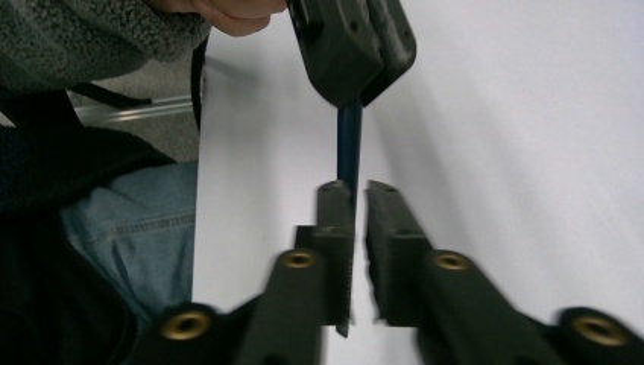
distant one of point (588, 350), point (189, 101): point (189, 101)
farther of point (116, 117) and point (284, 22): point (116, 117)
point (550, 61) camera distance (cm): 27.9
point (366, 344) → point (588, 350) length (cm): 13.8
point (366, 344) or point (91, 122) farther away: point (91, 122)
Euclidean distance point (189, 101) to point (116, 117) (cm): 28.4
point-to-point distance point (91, 122)–point (284, 22) (cm): 124.0
